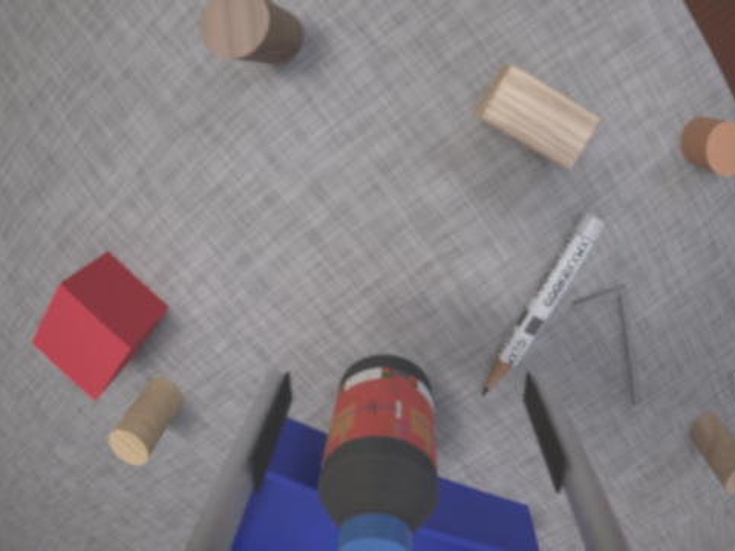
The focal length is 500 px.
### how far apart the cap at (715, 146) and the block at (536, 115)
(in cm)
approximately 9.5 cm

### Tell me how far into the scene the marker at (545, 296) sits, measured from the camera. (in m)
approximately 0.245 m

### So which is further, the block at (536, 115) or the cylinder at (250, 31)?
the block

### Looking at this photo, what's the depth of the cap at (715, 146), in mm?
approximately 194 mm

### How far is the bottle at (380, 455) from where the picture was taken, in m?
approximately 0.200 m

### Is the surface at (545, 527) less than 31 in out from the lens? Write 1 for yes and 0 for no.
1

